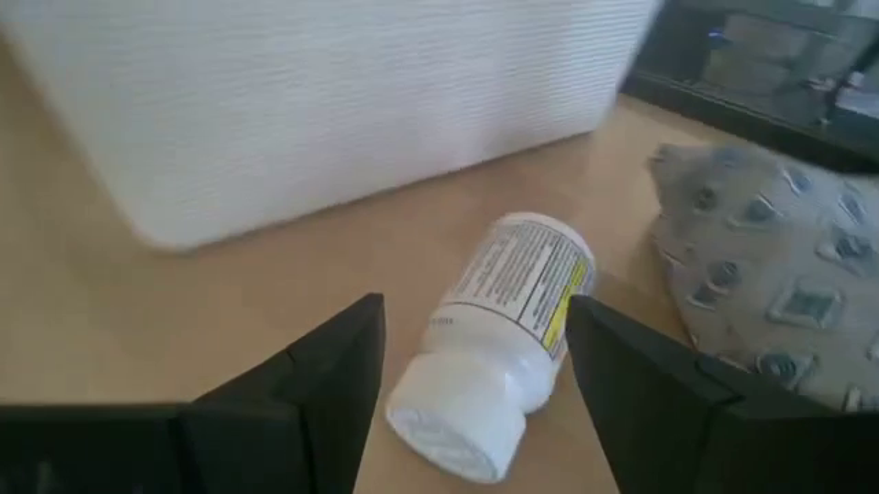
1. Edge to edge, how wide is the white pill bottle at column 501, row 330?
0.044 metres
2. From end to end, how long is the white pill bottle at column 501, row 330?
0.099 metres
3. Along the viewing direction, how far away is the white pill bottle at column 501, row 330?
0.138 metres
